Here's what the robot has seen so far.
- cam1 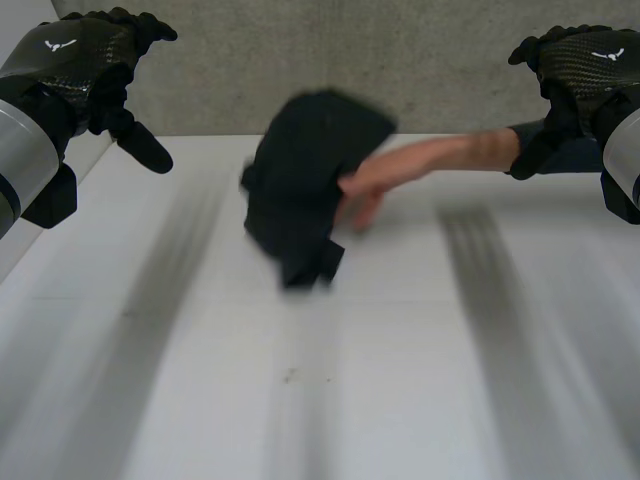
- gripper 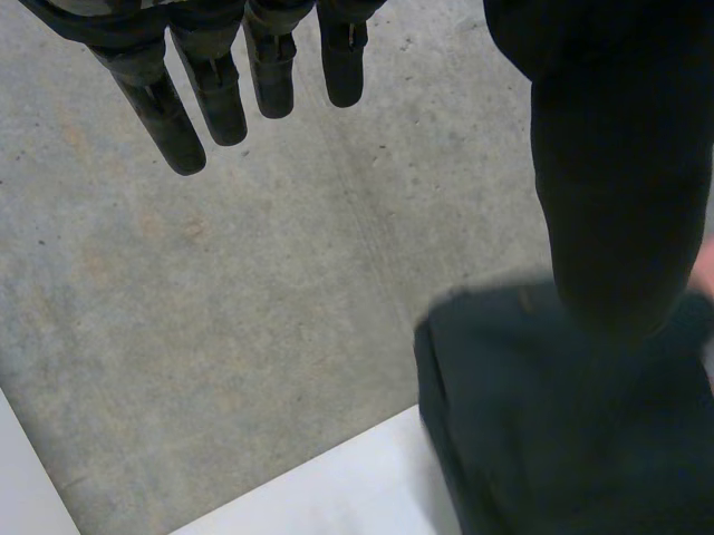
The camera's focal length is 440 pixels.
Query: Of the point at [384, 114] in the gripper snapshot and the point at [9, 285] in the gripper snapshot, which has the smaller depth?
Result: The point at [9, 285] in the gripper snapshot.
